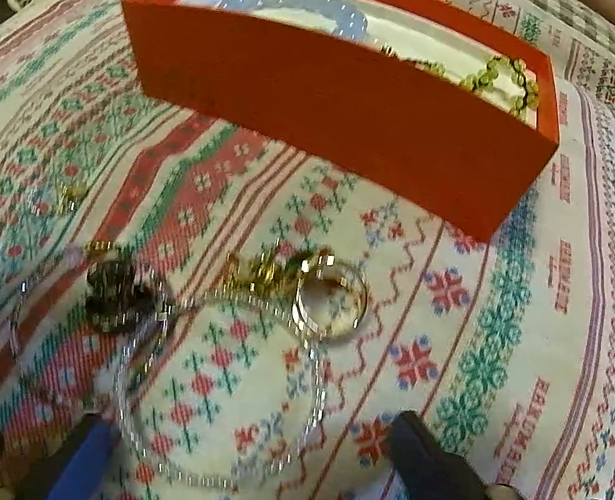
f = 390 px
Can you tell how far the patterned cloth seen at x=562, y=372 is from the camera? Use centimeters. Just the number.
Answer: 11.4
What depth does the camera see the small gold earring seen at x=71, y=194 at? Use centimeters. Just the number.
Answer: 13.8
Let me know the depth of point x=366, y=153. Use centimeters. Just the number.
Answer: 14.2
Given point x=433, y=485 and point x=376, y=205, return the one closer to the camera.
Answer: point x=433, y=485
Judging from the image, how far is the patterned cloth seen at x=562, y=372 from the red box seen at x=344, y=135? Use centimeters. Just the number.
Answer: 11.9
Please determine how far apart the small gold earring seen at x=71, y=194 and point x=376, y=205 are. Use centimeters. Just the number.
Answer: 12.4
